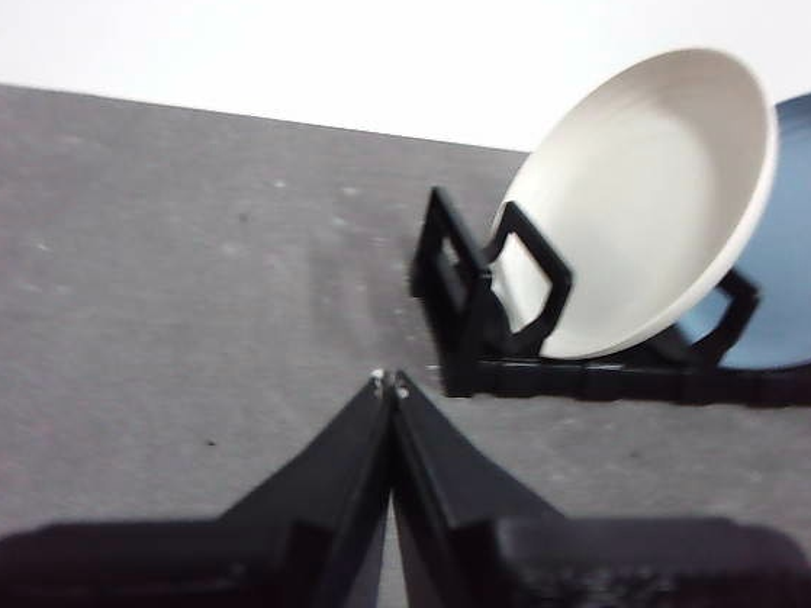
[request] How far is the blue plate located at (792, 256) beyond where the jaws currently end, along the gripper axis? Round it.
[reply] 11 inches.
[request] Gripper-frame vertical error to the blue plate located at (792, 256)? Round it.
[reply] 3 inches down.
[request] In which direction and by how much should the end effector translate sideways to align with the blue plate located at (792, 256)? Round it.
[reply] 10 inches right.
